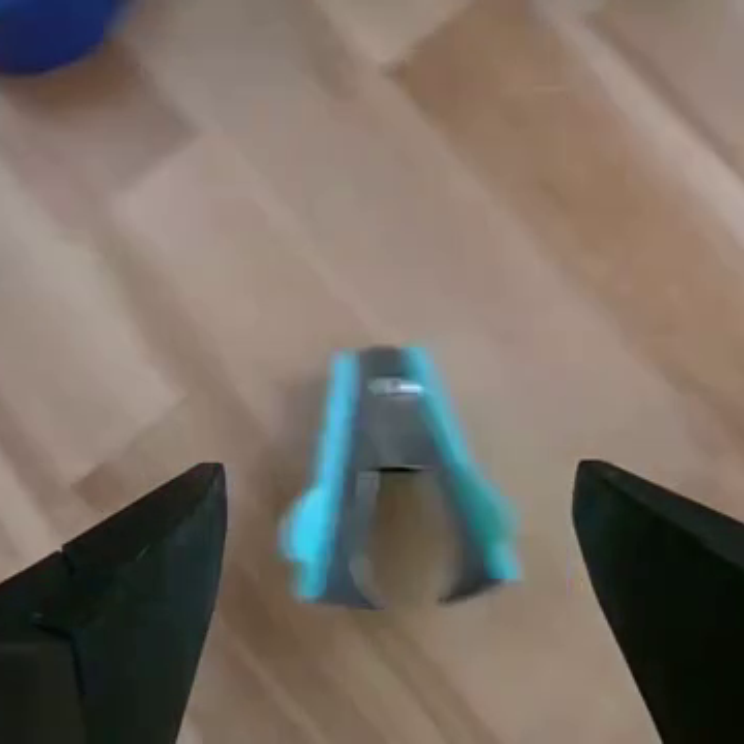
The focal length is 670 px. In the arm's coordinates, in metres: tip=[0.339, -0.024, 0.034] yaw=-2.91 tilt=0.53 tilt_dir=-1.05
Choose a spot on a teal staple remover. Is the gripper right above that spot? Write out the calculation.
Teal staple remover: at (393, 437)
Where the gripper would land: (421, 485)
Offset right in the picture: about -0.005 m
Offset up in the picture: about 0.009 m
Picture right, in the arm's axes = (cos(yaw), sin(yaw)) = (cos(-2.91), sin(-2.91)) = (-0.973, -0.230)
Picture up, in the arm's axes = (-sin(yaw), cos(yaw)) = (0.230, -0.973)
Move = offset right * picture right + offset up * picture up = -0.005 * (-0.973, -0.230) + 0.009 * (0.230, -0.973) = (0.007, -0.008) m
Target = tip + move = (0.339, -0.024) + (0.007, -0.008) = (0.346, -0.032) m
Length of the move = sqrt(0.007^2 + (-0.008)^2) = 0.011 m
Lined up (within 0.02 m)? 0.011 < 0.02, so yes
